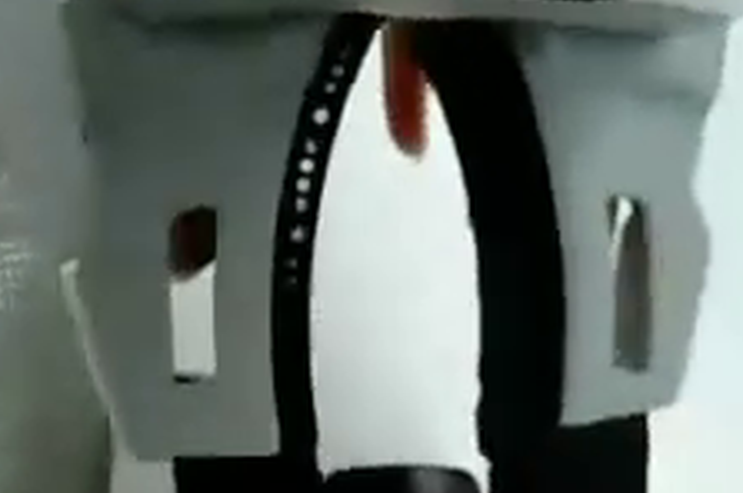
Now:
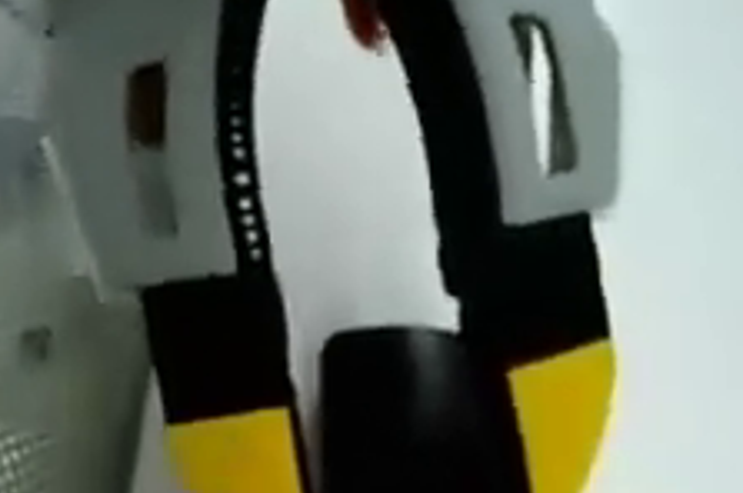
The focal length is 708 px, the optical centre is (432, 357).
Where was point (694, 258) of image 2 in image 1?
hidden
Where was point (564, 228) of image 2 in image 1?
[621, 427]
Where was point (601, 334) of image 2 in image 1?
out of view
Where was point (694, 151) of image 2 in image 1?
hidden
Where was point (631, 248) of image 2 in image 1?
hidden
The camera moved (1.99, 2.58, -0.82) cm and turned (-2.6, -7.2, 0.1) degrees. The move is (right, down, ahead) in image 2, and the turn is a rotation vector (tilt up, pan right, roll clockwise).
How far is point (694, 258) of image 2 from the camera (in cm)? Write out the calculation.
Match in image 1: hidden, so can't triangulate
Depth by eye ≈ 21.2 cm
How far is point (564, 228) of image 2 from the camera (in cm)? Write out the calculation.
Match in image 1: (621, 427)
Lens distortion: small
With the camera's turn undone = (621, 427) rotated by (2.6, 7.2, -0.1) degrees = (719, 397)
Disparity in y = 397 - 228 = 169 px
Pixels from centre = 397 - 357 = 40 px
Depth = (focal length * move down - pixels from centre * move ahead) / disparity = (708 * 2.58 - 40 * (-0.82)) / 169 = (1826.64 - (-32.8)) / 169 = 1859.44 / 169 = 11.0 cm
